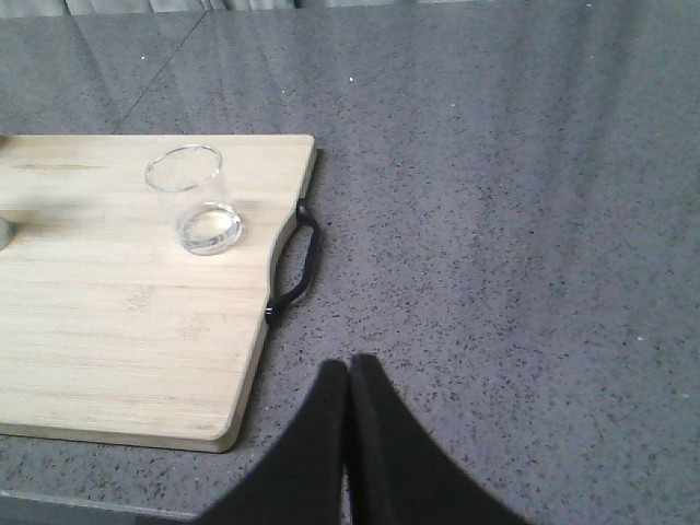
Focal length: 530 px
<question>At what distance from the camera does the surface at (127,431) appear in cm? Reply in plain English.</question>
<answer>The depth of the surface at (127,431) is 28.0 centimetres.</answer>
<question>Tell me if the surface at (73,438) is beyond 18 centimetres from the camera.</question>
<answer>Yes.</answer>
<question>Along the viewing direction, how far away is the surface at (61,268) in cm? Reply in plain English.</question>
<answer>The camera is separated from the surface at (61,268) by 37.3 centimetres.</answer>
<question>Please determine whether the surface at (581,479) is closer to the camera than the surface at (236,333).</question>
<answer>Yes.</answer>
<question>How much is the distance from the surface at (61,268) to the surface at (236,333) in cm? Reply in plain English.</question>
<answer>Taking depth into account, the surface at (61,268) and the surface at (236,333) are 14.8 centimetres apart.</answer>
<question>Range to the surface at (260,212) in cm? Reply in plain English.</question>
<answer>The surface at (260,212) is at a depth of 39.6 centimetres.</answer>
<question>Tell me how far it is between the surface at (127,431) and the surface at (232,185). Measure in cm. Reply in plain English.</question>
<answer>Going straight from the surface at (127,431) to the surface at (232,185) covers 20.5 centimetres.</answer>
